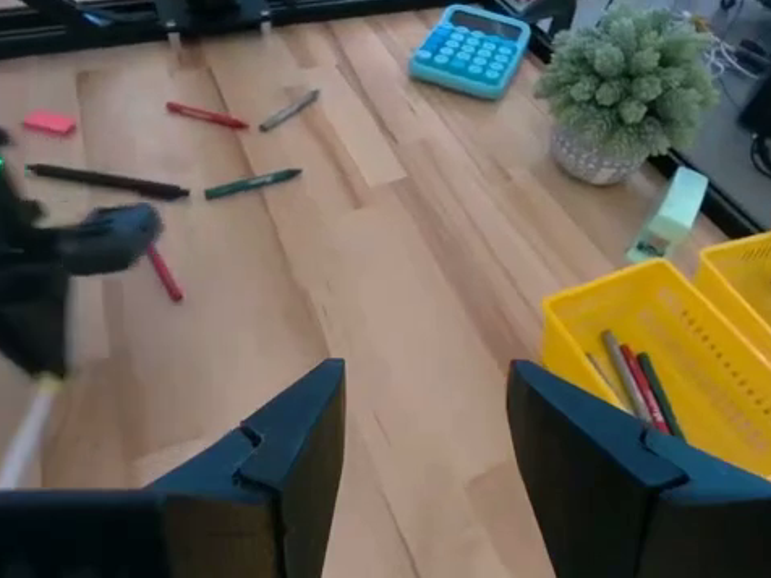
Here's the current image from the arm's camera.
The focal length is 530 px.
What's the along-axis gap between the gripper tips and the yellow bin at (749, 421)?
18.9 centimetres.
What is the vertical displacement of the yellow bin at (749, 421) from the gripper axis in the end effector's frame?
14.3 centimetres down.
Tell me the sideways offset of the yellow bin at (749, 421) relative to the end effector.
22.4 centimetres to the right.
